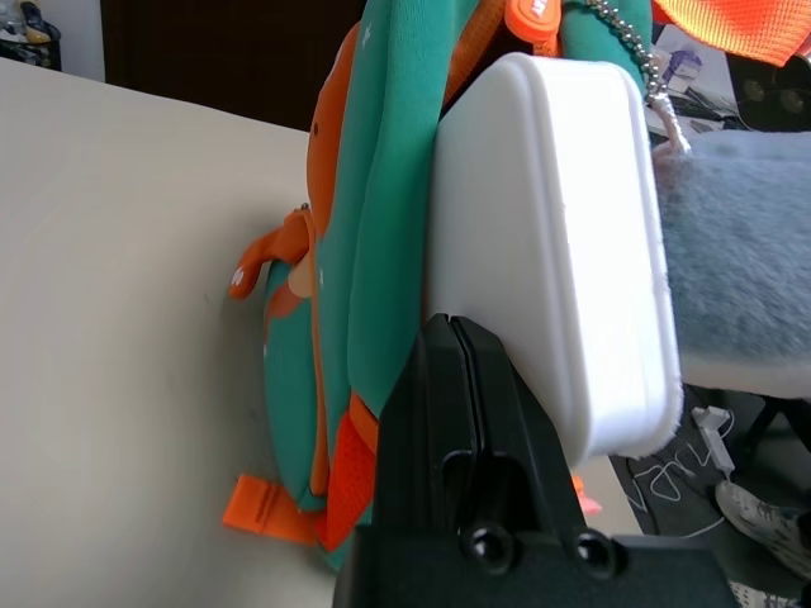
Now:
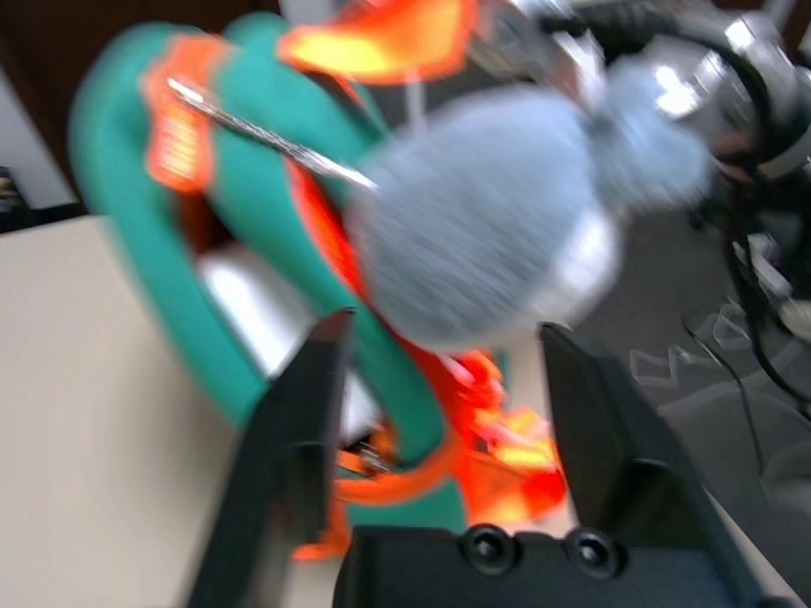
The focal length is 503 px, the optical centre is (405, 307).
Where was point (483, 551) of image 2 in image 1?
on the gripper
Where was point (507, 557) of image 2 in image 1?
on the gripper
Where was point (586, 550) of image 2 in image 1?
on the gripper
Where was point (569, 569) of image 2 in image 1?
on the gripper
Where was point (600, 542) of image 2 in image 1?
on the gripper
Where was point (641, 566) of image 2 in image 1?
on the gripper
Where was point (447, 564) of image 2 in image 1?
on the gripper
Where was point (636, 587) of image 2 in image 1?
on the gripper
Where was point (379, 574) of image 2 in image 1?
on the gripper
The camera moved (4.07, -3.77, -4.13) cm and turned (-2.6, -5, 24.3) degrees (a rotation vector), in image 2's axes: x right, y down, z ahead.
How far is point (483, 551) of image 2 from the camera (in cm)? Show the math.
Match in image 1: it moves with the camera, so can't triangulate
Depth by eye ≈ 6.0 cm
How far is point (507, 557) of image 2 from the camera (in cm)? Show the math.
Match in image 1: it moves with the camera, so can't triangulate
Depth by eye ≈ 5.8 cm
